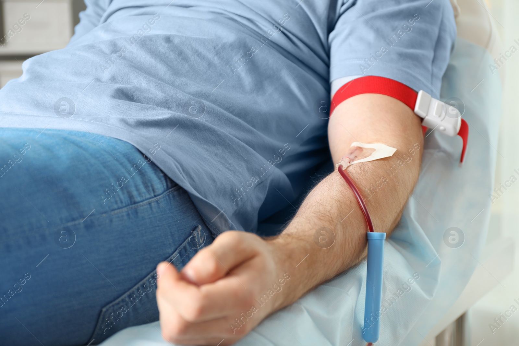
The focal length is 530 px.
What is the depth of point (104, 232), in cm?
41.3
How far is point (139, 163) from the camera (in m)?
0.446
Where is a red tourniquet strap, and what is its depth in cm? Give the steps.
Pixel: (389, 91)
Opposite edges: (346, 83), (467, 128)
Apparent size = sqrt((467 - 346)**2 + (128 - 83)**2) = 129 px
Actual size ~ 15.0 cm
Depth = focal length * actual size / apparent size = 530 * 15.0 / 129 = 61.6 cm
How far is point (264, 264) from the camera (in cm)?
40.2
